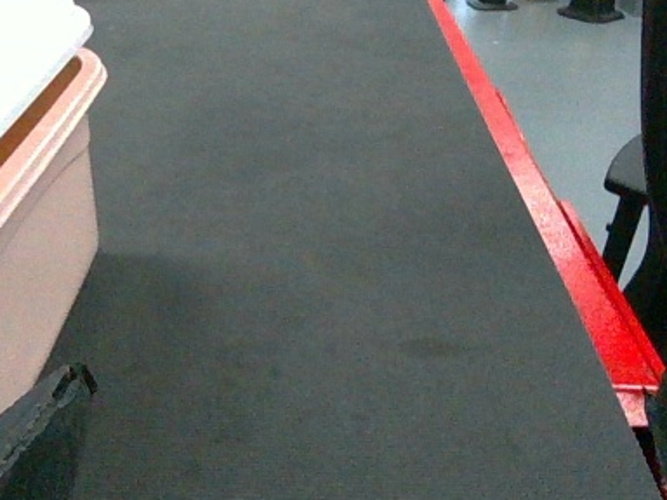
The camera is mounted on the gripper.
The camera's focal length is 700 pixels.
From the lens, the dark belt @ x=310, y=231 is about 554 millimeters away.
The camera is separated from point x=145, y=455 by 360 millimeters.
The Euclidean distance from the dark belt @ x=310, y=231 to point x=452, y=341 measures 162 millimeters.
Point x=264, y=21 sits 1069 millimeters from the camera.
